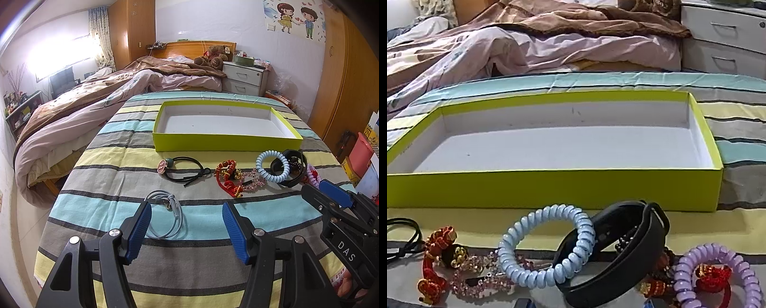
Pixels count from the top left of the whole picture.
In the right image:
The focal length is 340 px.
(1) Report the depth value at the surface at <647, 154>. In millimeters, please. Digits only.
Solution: 291
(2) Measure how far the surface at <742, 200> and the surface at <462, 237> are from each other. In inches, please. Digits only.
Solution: 7.9
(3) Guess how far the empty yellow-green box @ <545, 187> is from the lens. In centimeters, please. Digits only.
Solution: 22.6
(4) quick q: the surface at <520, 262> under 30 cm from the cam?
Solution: Yes.
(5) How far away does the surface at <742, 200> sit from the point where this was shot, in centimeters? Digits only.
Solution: 22.4
